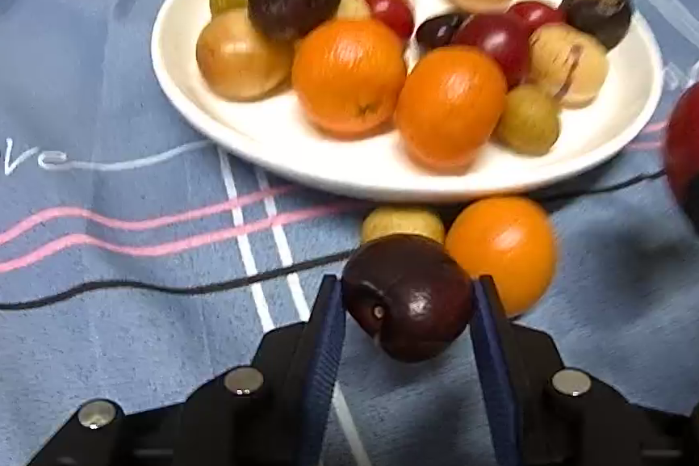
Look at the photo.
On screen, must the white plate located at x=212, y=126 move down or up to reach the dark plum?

Down.

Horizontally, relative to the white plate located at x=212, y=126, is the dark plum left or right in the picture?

Right.

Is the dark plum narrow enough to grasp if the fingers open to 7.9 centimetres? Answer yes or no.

Yes.

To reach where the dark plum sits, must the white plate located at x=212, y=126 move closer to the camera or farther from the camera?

Closer.

